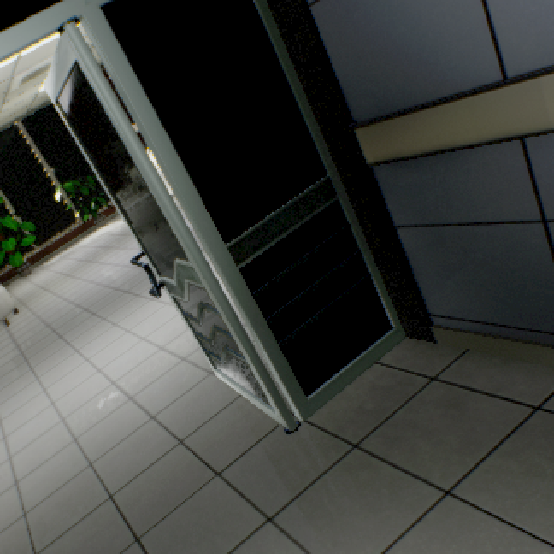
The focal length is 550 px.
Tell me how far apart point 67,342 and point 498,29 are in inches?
213

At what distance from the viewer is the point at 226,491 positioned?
2460 millimetres

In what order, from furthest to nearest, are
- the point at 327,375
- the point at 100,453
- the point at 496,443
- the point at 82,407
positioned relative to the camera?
the point at 82,407, the point at 100,453, the point at 327,375, the point at 496,443

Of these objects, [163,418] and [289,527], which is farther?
[163,418]

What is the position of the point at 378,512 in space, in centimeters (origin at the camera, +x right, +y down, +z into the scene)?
(37, 89, 201)

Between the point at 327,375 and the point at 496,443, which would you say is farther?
the point at 327,375

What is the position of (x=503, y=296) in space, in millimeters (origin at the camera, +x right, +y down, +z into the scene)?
(892, 108, 2393)

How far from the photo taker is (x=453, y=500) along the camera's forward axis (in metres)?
1.93

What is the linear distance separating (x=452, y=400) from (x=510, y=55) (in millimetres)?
1303

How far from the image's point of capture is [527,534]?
67.4 inches

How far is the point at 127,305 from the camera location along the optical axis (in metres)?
6.26

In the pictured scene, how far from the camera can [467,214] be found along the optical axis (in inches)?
90.9

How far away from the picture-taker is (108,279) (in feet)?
26.4

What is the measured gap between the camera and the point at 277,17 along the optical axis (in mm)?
2481

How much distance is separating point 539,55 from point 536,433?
48.6 inches

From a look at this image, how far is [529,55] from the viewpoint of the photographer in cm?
182

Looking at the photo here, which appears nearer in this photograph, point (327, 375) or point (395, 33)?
point (395, 33)

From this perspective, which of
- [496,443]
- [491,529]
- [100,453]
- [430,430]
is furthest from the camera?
[100,453]

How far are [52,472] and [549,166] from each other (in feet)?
10.5

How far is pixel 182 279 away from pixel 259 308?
49 centimetres

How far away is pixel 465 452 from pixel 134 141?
5.72ft

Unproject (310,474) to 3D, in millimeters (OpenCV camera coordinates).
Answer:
(136, 878, 2342)

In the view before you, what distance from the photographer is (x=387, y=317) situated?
2992 millimetres
